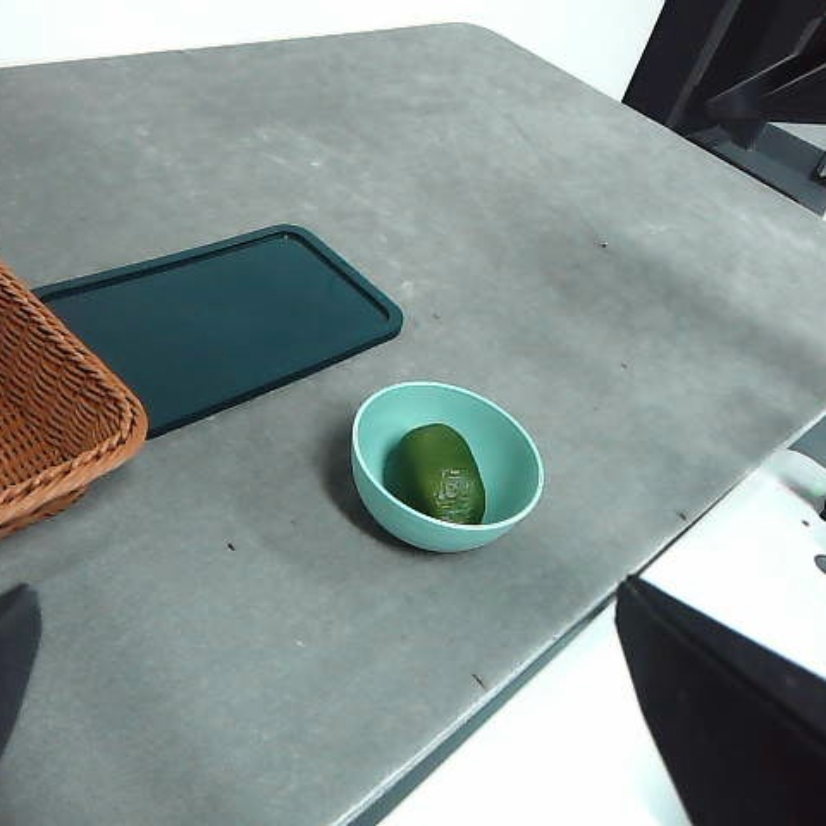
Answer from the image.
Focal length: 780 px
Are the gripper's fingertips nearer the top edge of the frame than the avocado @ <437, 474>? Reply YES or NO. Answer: NO
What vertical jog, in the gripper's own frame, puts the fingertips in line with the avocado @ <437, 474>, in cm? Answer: down: 13.0 cm
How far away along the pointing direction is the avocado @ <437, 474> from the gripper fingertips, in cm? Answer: approx. 32.7 cm
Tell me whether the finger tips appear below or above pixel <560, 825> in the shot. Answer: above
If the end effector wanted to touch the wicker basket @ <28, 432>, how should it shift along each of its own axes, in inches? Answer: left: 7.3 in, then down: 4.2 in, then forward: 13.2 in
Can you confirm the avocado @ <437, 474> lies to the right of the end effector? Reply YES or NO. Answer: YES
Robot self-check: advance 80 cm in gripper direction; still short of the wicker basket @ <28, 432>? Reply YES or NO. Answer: NO
